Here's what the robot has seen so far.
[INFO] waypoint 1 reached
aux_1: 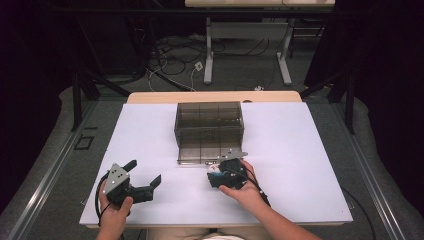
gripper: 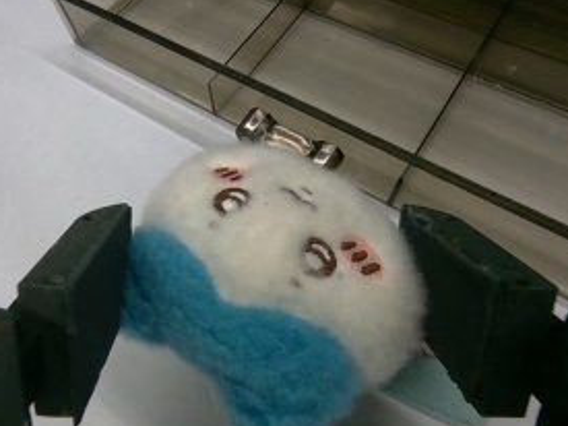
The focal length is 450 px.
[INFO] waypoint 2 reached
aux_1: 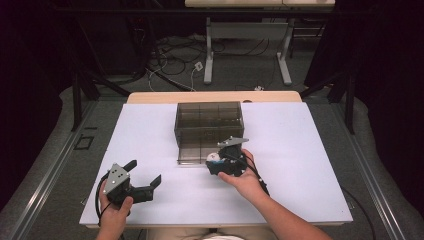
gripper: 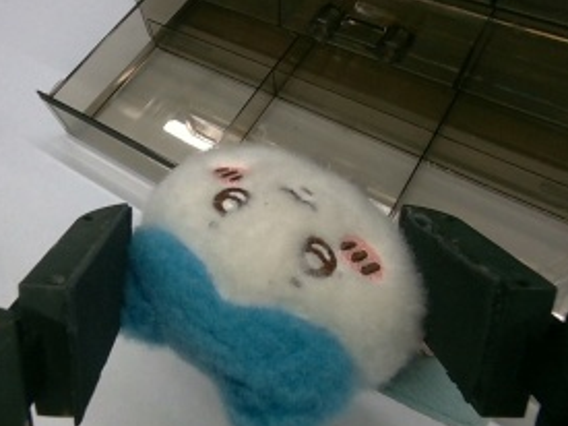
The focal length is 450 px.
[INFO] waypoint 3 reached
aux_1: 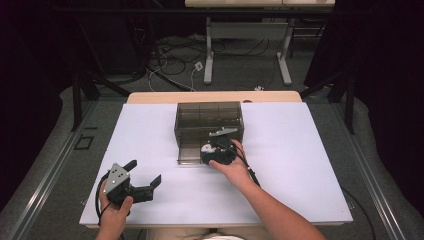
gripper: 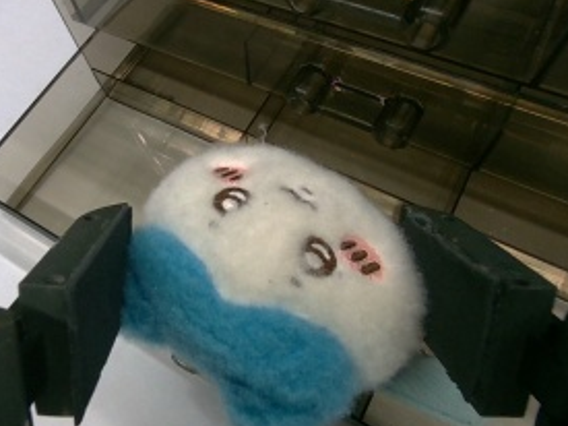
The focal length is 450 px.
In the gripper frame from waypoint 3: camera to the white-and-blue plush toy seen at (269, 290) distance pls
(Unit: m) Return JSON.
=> {"answer_m": 0.071}
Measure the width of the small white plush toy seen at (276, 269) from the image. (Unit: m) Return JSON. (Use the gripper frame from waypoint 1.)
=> {"answer_m": 0.051}
